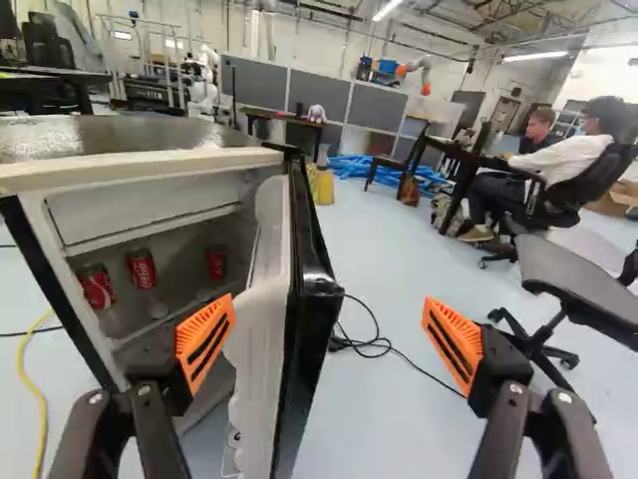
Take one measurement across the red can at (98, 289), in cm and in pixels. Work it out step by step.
Physical span ≈ 11.1 cm
Edge pixels: (90, 266), (105, 309)
Span in pixels = √((105 - 90)² + (309 - 266)²) = 46 px
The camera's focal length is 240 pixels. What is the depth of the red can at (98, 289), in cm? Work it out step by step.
Distance from the camera = focal length · physical span / span in pixels = 240 · 11.1 / 46 = 57.9 cm
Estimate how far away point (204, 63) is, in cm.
237.0
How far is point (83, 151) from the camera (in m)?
0.33
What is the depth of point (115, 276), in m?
0.60
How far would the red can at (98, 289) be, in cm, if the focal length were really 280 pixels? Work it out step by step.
Distance from the camera = focal length · physical span / span in pixels = 280 · 11.1 / 46 = 67.6 cm
